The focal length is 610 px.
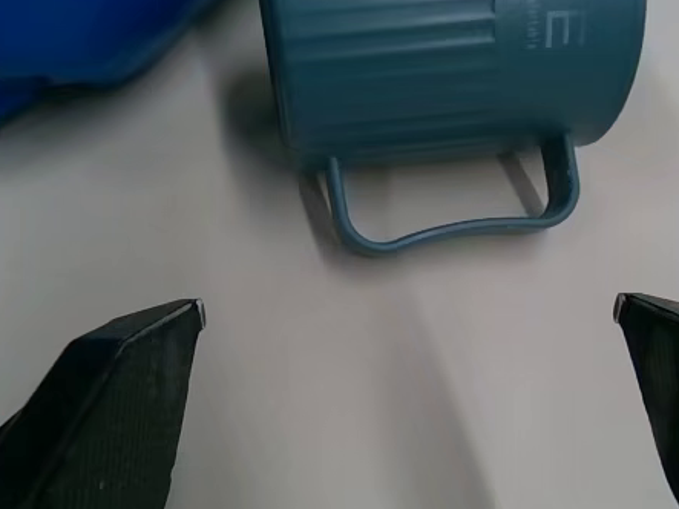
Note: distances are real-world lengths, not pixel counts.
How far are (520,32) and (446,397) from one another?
93 mm

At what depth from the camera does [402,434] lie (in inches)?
5.88

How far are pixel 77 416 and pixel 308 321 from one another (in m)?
0.10

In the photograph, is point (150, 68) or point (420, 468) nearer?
point (420, 468)

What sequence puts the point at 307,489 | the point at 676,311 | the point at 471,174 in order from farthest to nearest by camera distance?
the point at 471,174, the point at 307,489, the point at 676,311

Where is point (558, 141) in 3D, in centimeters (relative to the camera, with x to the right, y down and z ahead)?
(6.2, -3.2, 16.8)

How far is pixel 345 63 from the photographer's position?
14.4 cm

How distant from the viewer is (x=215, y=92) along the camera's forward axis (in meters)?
0.21

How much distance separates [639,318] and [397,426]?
75 millimetres

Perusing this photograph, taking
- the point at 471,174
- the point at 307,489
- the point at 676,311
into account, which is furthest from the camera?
the point at 471,174

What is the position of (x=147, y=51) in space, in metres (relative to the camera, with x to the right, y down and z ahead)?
(-0.059, -0.063, 0.193)

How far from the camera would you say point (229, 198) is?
18.7 centimetres

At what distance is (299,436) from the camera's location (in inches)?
5.85

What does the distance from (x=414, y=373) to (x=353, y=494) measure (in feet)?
0.11

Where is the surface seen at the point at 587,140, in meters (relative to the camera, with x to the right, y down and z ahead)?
(0.072, -0.033, 0.171)

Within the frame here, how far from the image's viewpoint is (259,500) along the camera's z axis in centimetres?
13.9

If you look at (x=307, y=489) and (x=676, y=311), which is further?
(x=307, y=489)

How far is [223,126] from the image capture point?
20.2 cm

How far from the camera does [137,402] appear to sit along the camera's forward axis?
7.7 centimetres

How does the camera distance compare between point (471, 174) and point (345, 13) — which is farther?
point (471, 174)

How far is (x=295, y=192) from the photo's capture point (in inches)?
7.44

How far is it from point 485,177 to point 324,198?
0.05 meters
